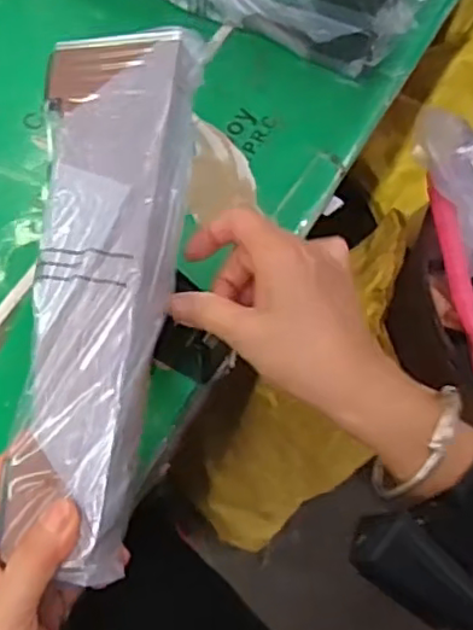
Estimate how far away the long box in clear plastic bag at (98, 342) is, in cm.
41.1
